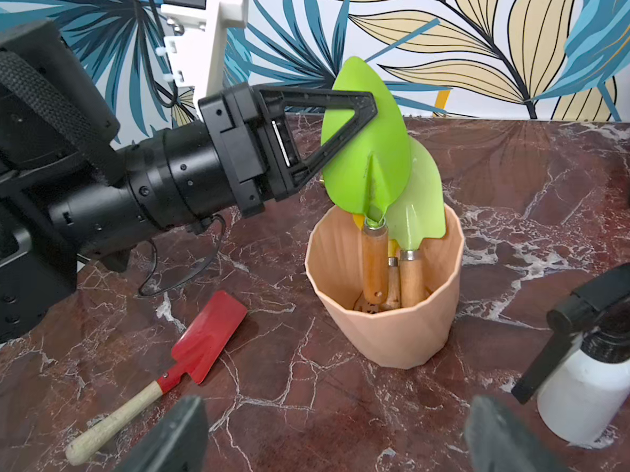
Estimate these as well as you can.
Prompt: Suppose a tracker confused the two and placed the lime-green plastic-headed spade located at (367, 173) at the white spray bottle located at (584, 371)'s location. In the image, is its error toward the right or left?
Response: right

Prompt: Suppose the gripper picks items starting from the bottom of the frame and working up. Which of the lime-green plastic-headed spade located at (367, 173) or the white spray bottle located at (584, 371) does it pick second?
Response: the lime-green plastic-headed spade

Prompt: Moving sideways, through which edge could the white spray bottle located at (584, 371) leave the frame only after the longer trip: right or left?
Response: left

